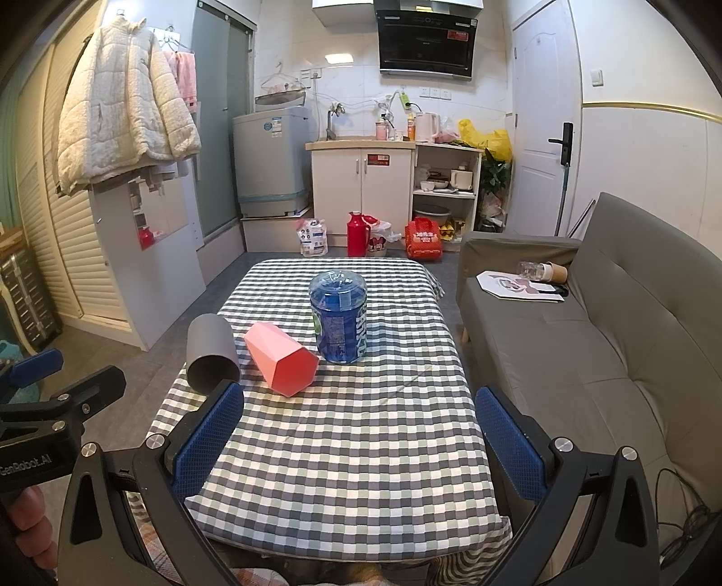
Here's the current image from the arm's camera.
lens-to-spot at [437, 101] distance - 1.74 metres
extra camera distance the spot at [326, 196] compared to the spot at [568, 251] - 0.96 metres
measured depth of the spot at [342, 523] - 0.19 metres
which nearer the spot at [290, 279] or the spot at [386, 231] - the spot at [290, 279]
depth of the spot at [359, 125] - 1.91 metres
